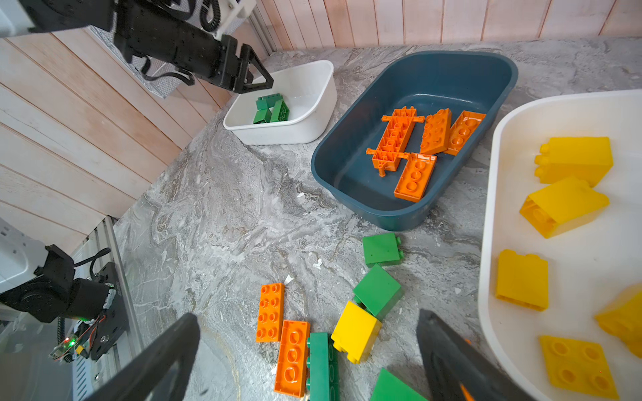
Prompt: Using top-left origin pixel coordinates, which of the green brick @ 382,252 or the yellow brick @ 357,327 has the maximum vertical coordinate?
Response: the yellow brick

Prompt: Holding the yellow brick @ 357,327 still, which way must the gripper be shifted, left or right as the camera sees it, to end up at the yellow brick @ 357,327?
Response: right

